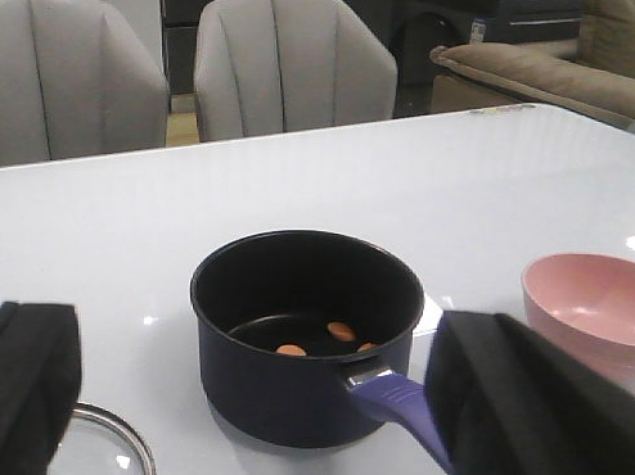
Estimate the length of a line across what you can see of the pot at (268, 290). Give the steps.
Real size ≈ 14.8 cm
Edges: (201, 370), (410, 344)
Size in the image = √((410 - 201)² + (370 - 344)²) = 211 px
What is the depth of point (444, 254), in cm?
67.3
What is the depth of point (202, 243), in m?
0.694
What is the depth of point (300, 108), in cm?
148.1
